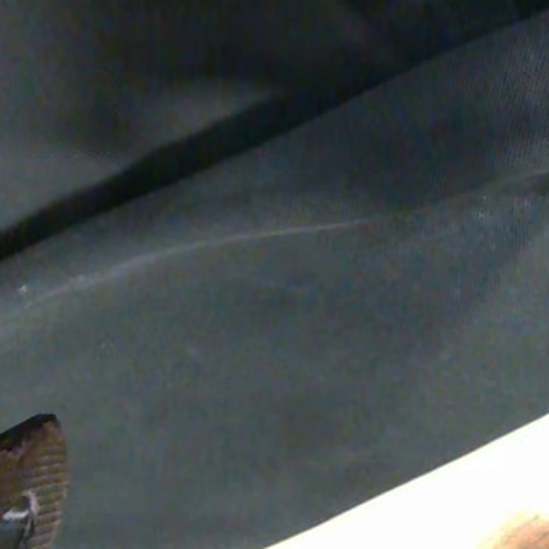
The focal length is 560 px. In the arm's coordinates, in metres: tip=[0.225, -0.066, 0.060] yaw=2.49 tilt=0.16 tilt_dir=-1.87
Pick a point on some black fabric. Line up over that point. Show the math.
Black fabric: at (283, 333)
Where the gripper would land: (349, 304)
Error right in the picture: about -0.019 m
Error up in the picture: about -0.011 m
Picture right, in the arm's axes = (cos(yaw), sin(yaw)) = (cos(2.49), sin(2.49)) = (-0.795, 0.606)
Picture up, in the arm's axes = (-sin(yaw), cos(yaw)) = (-0.606, -0.795)
Move = error right * picture right + error up * picture up = -0.019 * (-0.795, 0.606) + (-0.011) * (-0.606, -0.795) = (0.022, -0.003) m
Goal = tip + move = (0.225, -0.066) + (0.022, -0.003) = (0.247, -0.069) m
Distance to move = sqrt(0.022^2 + (-0.003)^2) = 0.022 m
Already lined up (within 0.02 m)? 0.022 >= 0.02, so no
